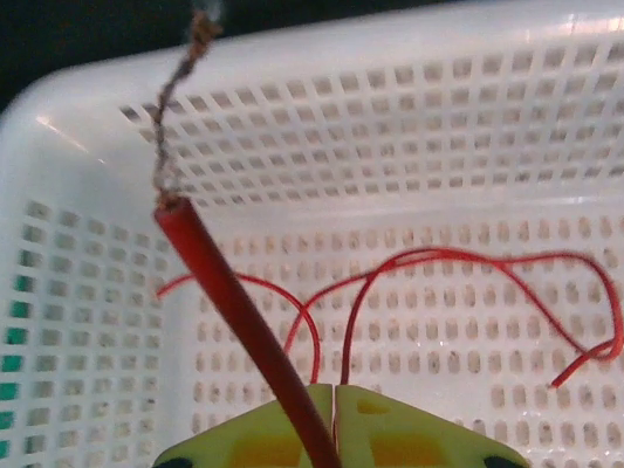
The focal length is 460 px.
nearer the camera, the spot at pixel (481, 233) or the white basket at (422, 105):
the white basket at (422, 105)
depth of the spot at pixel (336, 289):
23.9 centimetres
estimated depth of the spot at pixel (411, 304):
22.8 centimetres
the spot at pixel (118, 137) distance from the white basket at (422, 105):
13.2 centimetres
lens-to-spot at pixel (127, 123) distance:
20.1 centimetres
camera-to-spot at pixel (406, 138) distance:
20.0 centimetres
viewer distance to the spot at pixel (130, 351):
22.7 centimetres
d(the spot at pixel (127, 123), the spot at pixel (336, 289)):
12.6 centimetres
